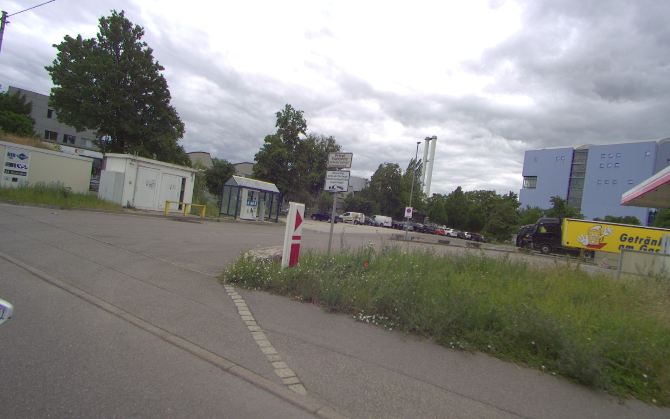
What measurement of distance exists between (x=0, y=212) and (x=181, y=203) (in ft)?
31.5

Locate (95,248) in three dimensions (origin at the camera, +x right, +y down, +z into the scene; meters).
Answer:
(-5.68, 0.66, 8.10)

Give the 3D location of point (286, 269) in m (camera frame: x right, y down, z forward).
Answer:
(-0.93, 0.90, 6.42)

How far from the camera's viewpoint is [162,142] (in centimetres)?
2818

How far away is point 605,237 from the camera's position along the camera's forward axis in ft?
114

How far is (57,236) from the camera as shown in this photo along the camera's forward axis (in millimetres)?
9001

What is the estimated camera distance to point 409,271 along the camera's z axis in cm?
539

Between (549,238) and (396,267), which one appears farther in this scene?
(549,238)

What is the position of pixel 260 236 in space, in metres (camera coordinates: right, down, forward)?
(-3.81, 0.87, 17.31)

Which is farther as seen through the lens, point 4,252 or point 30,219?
point 30,219

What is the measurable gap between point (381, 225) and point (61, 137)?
52792 mm

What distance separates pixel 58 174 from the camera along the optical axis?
67.2 feet

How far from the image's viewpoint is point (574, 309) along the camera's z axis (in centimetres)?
496

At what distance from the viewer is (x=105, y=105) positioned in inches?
1016

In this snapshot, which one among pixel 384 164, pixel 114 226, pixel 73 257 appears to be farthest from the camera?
pixel 384 164

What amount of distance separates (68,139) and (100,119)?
3777 cm

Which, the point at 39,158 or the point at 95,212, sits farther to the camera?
the point at 39,158

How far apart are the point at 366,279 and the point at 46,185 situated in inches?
890

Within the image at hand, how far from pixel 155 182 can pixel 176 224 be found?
20.4ft

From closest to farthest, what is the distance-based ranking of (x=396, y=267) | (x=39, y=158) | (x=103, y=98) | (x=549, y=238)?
(x=396, y=267) → (x=39, y=158) → (x=103, y=98) → (x=549, y=238)

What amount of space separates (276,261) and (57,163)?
2139 centimetres

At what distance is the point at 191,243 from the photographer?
10.8m

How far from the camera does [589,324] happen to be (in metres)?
4.59
